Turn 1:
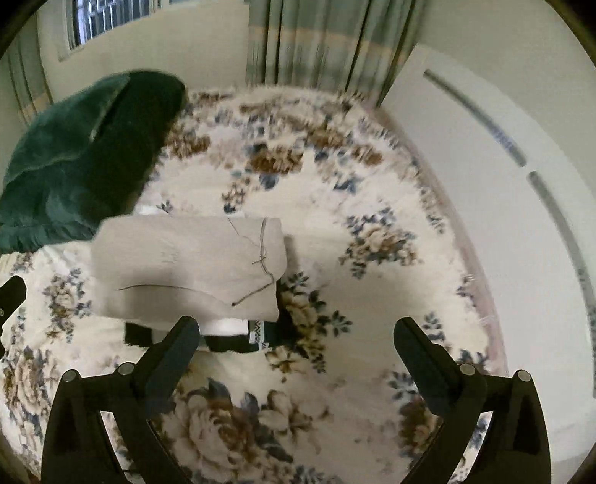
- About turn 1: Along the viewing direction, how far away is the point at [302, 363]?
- 40.5 cm.
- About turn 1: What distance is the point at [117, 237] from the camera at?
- 29.6 cm.
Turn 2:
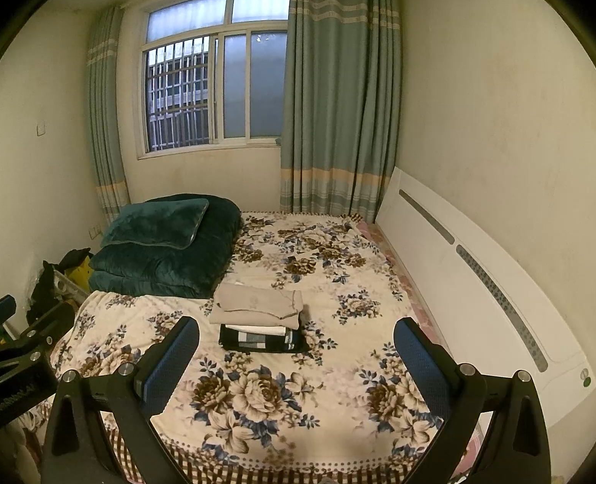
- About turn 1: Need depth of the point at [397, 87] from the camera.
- 100.9 cm.
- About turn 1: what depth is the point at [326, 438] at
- 32.6 cm.
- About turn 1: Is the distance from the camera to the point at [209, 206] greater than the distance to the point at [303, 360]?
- Yep.
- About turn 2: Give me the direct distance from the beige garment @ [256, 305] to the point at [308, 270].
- 46.7 cm.
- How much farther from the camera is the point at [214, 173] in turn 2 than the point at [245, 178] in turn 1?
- 121.5 cm.
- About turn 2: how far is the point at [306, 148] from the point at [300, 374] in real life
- 147.2 cm.
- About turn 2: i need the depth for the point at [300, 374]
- 73.9 cm.
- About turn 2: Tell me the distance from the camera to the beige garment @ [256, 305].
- 81.2 cm.
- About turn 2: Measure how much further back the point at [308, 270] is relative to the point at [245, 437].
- 71.1 cm.
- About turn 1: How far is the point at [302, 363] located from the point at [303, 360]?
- 0.7 cm.
